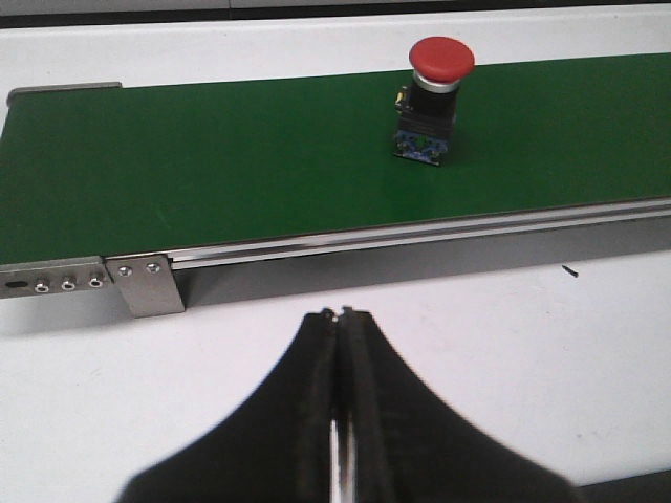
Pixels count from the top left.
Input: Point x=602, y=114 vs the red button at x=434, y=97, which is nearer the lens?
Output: The red button at x=434, y=97.
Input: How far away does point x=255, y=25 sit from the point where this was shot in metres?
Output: 0.563 metres.
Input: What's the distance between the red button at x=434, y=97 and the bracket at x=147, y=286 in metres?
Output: 0.212 metres.
